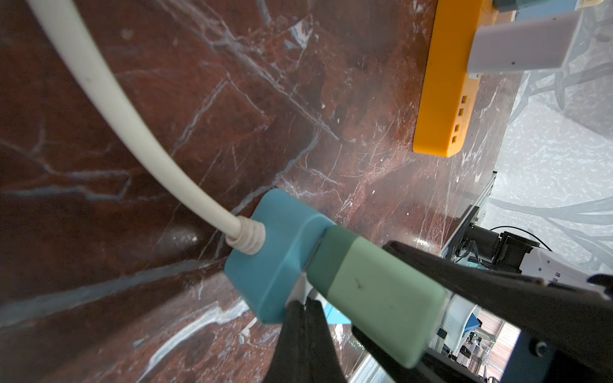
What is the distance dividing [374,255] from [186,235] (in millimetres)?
73

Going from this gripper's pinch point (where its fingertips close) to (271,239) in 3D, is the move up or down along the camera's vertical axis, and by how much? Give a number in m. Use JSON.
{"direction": "up", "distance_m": 0.031}

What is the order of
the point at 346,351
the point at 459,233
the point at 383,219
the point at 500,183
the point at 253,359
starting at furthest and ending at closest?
the point at 500,183, the point at 459,233, the point at 346,351, the point at 383,219, the point at 253,359

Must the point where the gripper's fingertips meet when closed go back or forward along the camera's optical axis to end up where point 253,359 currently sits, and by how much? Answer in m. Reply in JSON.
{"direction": "forward", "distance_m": 0.040}

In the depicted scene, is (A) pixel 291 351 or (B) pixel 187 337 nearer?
(A) pixel 291 351

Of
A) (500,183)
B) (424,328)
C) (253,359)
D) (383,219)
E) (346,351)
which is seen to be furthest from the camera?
(500,183)

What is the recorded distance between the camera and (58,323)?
6.7cm

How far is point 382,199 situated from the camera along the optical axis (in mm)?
197

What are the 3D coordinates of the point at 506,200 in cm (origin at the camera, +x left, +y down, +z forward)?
(-67.7, 3.1, 71.8)

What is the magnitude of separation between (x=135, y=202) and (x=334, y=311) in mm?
109

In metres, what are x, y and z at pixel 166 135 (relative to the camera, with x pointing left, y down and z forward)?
(0.047, -0.018, 0.073)

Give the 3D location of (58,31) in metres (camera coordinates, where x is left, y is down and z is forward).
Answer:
(0.058, -0.035, 0.051)

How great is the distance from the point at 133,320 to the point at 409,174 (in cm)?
23.3

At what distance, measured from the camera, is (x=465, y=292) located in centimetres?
7.2

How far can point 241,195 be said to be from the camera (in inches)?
3.86

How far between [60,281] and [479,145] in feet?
1.812

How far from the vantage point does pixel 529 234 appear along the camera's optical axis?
690 mm

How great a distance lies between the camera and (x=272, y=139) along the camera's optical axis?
0.332ft

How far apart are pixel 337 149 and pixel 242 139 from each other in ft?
0.210

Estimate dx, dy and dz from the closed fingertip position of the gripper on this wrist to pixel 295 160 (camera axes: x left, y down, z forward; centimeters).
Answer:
(0.5, -6.6, 1.9)

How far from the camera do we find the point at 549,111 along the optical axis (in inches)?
22.65

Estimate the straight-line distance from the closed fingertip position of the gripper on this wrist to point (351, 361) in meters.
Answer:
0.222

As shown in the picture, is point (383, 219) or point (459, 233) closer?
point (383, 219)

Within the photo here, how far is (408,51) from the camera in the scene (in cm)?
15.9

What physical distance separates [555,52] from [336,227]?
0.172 metres

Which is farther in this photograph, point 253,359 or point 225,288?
point 253,359

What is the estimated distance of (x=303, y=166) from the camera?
0.391 ft
